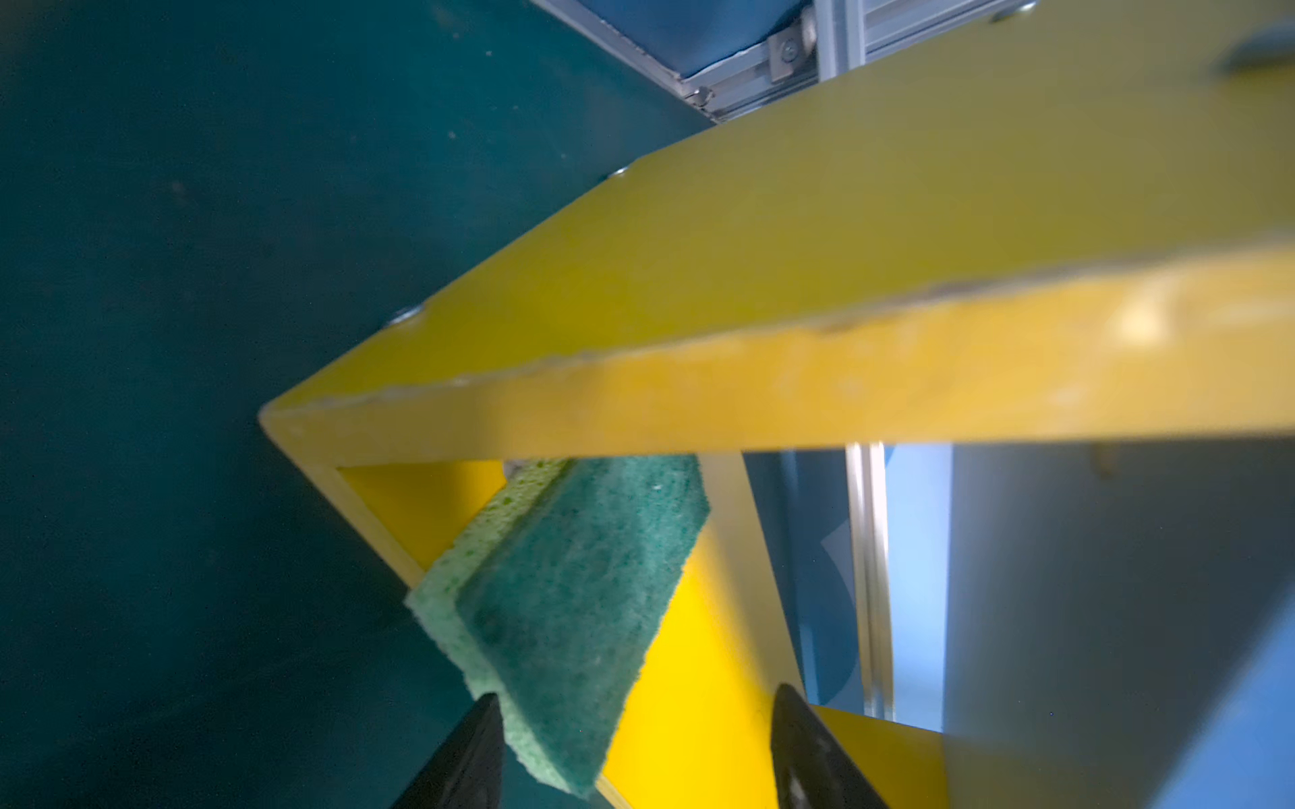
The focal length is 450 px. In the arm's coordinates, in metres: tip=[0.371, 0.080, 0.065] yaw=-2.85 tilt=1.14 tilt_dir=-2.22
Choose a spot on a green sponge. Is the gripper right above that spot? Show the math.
Green sponge: at (574, 615)
Spot straight below the gripper: (536, 687)
Offset right in the picture: about 0.013 m
Offset up in the picture: about 0.013 m
Picture right, in the arm's axes = (cos(yaw), sin(yaw)) = (cos(-2.85), sin(-2.85)) = (-0.958, -0.287)
Picture up, in the arm's axes = (-sin(yaw), cos(yaw)) = (0.287, -0.958)
Move = offset right * picture right + offset up * picture up = 0.013 * (-0.958, -0.287) + 0.013 * (0.287, -0.958) = (-0.009, -0.016) m
Target = tip + move = (0.371, 0.080) + (-0.009, -0.016) = (0.362, 0.064) m
Distance to move = sqrt((-0.009)^2 + (-0.016)^2) = 0.018 m
Lined up (within 0.02 m)? 0.018 < 0.02, so yes
